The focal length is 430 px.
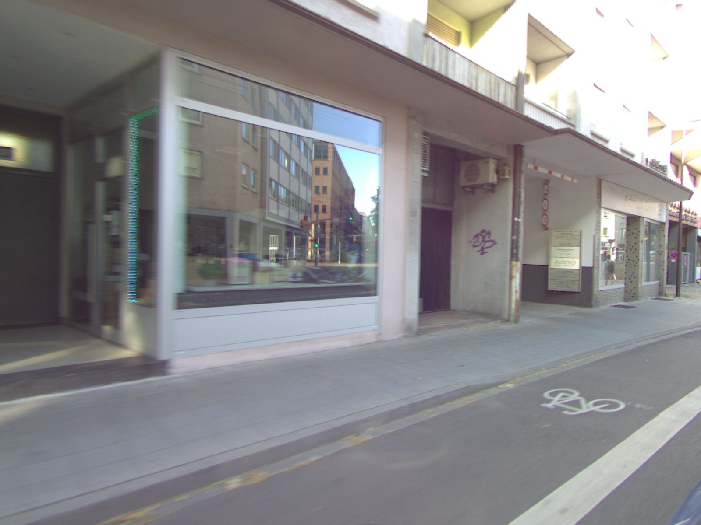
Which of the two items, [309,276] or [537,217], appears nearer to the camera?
[309,276]

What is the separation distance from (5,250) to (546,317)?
1045 centimetres

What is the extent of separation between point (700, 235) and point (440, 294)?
26.8 m

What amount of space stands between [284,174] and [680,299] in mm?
15072

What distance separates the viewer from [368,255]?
714 centimetres

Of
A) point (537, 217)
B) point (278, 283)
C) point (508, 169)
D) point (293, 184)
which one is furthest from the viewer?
point (537, 217)

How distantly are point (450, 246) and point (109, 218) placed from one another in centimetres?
701

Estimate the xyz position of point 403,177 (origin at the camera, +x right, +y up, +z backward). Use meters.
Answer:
(0.87, 1.34, -7.10)

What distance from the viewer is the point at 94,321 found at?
6796 mm

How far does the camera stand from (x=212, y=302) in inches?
203

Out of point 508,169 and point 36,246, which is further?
point 508,169

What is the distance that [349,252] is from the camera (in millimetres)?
6973

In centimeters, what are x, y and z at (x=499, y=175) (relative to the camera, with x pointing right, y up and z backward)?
(330, 185, -947)

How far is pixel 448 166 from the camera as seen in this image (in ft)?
33.1

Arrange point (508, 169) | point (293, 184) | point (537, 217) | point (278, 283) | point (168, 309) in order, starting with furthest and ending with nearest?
1. point (537, 217)
2. point (293, 184)
3. point (508, 169)
4. point (278, 283)
5. point (168, 309)

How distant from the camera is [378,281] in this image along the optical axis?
681 cm

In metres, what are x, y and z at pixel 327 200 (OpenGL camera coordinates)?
(-0.43, 1.11, -8.10)

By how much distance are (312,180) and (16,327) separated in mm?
5484

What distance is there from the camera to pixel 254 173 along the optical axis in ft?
36.4

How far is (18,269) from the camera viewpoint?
22.2 ft

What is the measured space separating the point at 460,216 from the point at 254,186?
5186mm

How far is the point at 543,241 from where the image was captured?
44.9 feet

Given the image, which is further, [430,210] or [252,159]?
[252,159]
